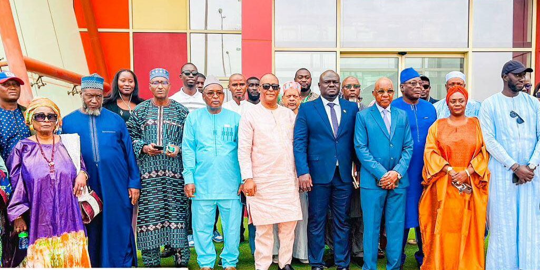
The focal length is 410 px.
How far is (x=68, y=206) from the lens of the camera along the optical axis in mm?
3499

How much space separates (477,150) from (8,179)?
4016 millimetres

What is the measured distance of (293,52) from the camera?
8.23 m

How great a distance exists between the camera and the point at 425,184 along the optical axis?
13.1 feet

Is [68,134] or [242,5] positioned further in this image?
[242,5]

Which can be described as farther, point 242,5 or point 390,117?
point 242,5

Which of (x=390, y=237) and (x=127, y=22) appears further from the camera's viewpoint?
(x=127, y=22)

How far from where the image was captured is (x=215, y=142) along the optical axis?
161 inches

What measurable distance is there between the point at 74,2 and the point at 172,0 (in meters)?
1.90

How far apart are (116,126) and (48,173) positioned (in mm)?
742

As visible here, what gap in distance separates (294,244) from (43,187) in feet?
8.08

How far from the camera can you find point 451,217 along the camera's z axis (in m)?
3.85

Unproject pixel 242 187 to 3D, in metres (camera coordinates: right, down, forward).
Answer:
(-0.26, 0.51, 4.00)

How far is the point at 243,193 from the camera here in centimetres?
411

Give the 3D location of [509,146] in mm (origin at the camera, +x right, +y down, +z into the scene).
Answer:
(2193, 104, 3761)

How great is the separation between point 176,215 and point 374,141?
207 cm

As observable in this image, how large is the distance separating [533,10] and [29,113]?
29.2ft

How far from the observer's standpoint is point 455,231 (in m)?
3.86

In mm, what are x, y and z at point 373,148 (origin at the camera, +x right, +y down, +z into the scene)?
(971, 126, 3881)

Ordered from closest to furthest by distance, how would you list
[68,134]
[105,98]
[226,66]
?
[68,134], [105,98], [226,66]

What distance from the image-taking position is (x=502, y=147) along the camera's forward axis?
3.73 meters

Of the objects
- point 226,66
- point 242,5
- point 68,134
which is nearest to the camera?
point 68,134

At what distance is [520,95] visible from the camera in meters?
3.86
